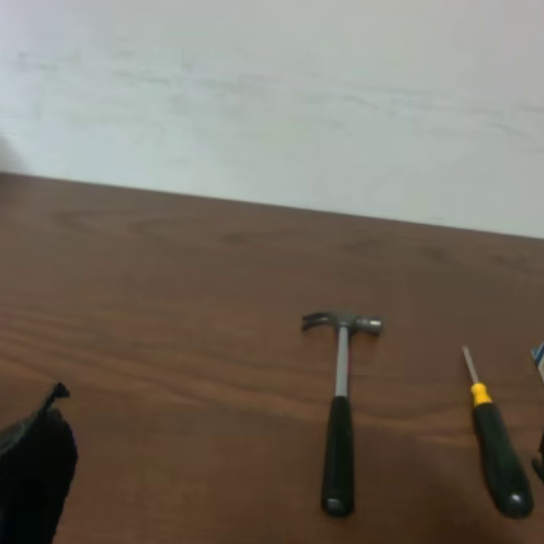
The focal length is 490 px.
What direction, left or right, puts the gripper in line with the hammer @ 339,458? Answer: right
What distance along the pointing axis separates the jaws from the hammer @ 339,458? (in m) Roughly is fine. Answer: ~0.14 m
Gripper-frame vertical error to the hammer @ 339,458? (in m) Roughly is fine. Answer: down by 0.15 m
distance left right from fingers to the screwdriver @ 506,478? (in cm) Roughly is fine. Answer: right by 12 cm
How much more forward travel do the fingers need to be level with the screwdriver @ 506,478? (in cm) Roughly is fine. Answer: ~13 cm
